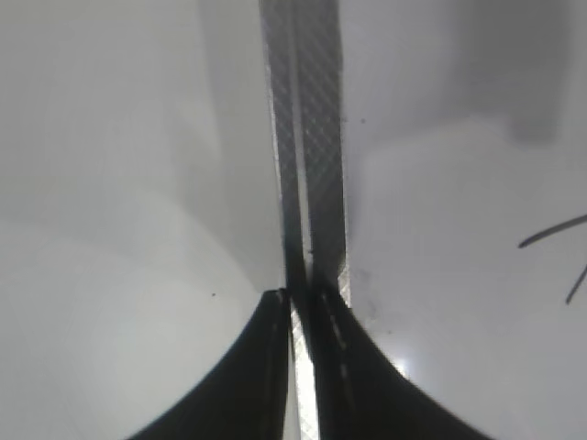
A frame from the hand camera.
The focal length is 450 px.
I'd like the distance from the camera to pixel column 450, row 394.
about 5.3in
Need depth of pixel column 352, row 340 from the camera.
about 3.5in
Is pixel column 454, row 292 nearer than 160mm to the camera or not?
yes
